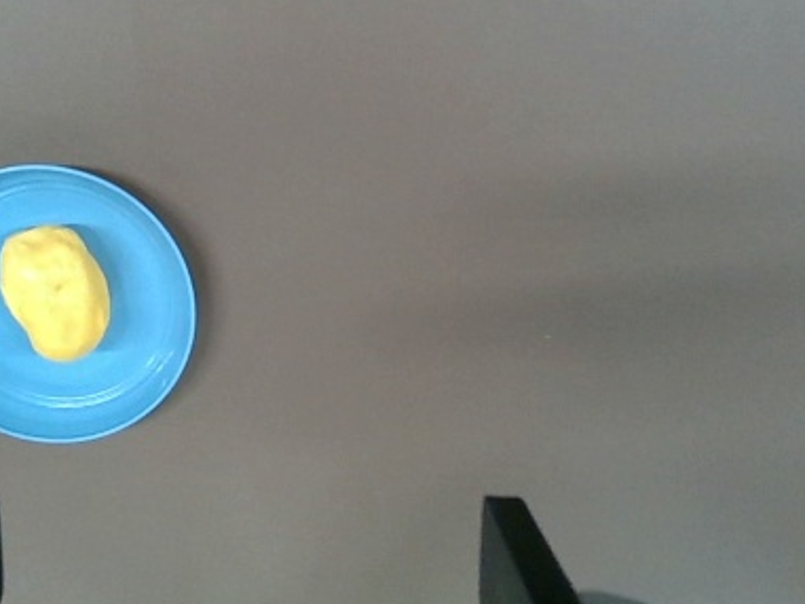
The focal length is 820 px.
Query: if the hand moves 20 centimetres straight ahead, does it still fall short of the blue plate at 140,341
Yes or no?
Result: Yes
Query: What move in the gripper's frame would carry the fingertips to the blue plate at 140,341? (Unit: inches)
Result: Left by 4 inches; down by 3 inches; forward by 16 inches
